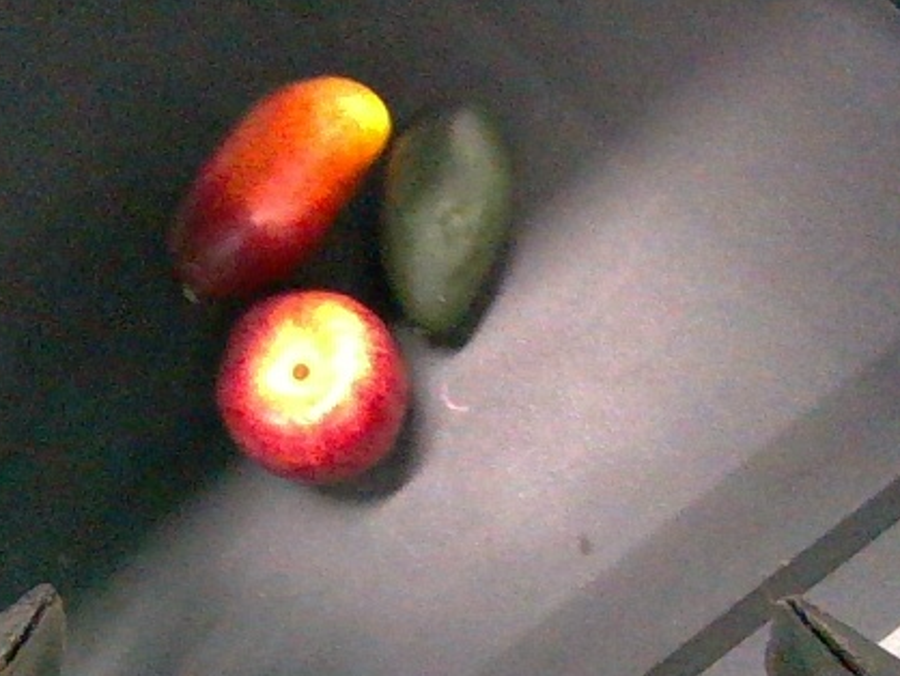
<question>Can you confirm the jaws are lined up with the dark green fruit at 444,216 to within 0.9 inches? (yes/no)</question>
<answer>no</answer>
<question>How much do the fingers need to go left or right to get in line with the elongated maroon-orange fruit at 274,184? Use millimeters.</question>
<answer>That's 40 millimeters to the left.</answer>
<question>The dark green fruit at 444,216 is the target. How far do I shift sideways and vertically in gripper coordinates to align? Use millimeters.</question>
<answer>You'd move 32 millimeters to the right and 31 millimeters down.</answer>
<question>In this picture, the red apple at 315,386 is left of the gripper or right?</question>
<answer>Left, that's it.</answer>
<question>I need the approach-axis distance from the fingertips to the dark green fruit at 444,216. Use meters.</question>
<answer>0.277 meters.</answer>
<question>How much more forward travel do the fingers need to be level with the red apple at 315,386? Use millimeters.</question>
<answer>I'd say 216 millimeters.</answer>
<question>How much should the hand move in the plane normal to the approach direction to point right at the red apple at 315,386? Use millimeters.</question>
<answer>Aligning the claw with the red apple at 315,386 in the tool frame takes 20 millimeters to the left and 79 millimeters down.</answer>
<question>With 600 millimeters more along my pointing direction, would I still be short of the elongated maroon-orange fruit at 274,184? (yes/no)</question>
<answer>no</answer>
